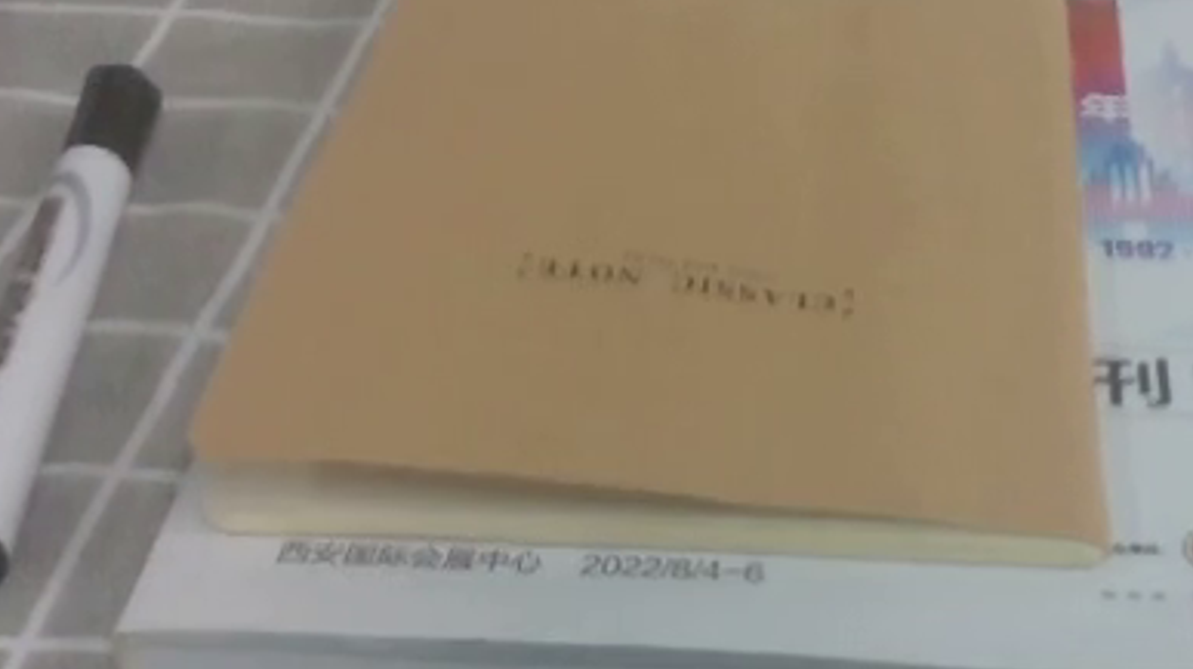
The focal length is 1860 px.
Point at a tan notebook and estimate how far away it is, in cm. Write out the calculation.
Pixel: (682, 235)
Edge pixels: (300, 197), (1076, 227)
Size in pixels = √((1076 − 300)² + (227 − 197)²) = 777 px
Real size ≈ 13.9 cm
Depth = focal length × real size / size in pixels = 1860 × 13.9 / 777 = 33.3 cm
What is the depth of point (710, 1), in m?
0.386
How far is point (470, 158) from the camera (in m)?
0.343
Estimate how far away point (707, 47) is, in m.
0.373
